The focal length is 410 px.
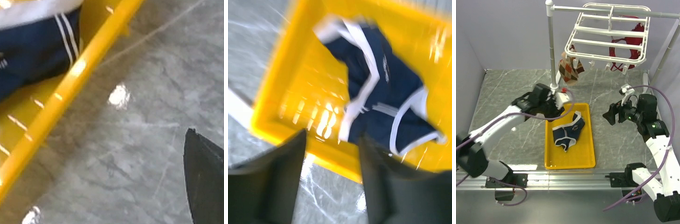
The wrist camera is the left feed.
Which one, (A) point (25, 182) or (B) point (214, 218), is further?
(A) point (25, 182)

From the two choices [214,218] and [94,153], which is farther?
[94,153]

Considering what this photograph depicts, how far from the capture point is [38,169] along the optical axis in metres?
0.374

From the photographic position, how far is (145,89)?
37.5cm

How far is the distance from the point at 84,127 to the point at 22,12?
11.6cm

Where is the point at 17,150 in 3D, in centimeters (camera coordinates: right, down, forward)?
(-7.4, 2.9, 31.8)

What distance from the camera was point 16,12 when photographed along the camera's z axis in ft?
1.065

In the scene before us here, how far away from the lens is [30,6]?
12.84 inches

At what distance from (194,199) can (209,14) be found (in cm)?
27.9

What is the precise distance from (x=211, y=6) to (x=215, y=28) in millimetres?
22

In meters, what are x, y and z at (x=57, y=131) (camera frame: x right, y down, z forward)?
(-0.050, 0.017, 0.377)

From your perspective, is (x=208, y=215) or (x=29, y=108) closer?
(x=208, y=215)

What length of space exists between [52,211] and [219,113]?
0.170m

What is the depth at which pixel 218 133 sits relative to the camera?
361 mm

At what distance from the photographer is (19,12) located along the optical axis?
32.5 centimetres

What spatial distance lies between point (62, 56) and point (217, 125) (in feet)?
0.482

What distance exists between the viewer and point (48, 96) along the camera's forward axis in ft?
1.241

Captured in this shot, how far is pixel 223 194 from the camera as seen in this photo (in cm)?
11.1

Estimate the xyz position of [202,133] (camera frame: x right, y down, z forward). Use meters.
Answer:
(0.078, 0.018, 0.362)

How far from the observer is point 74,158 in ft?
1.218

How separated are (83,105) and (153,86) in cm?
6.6
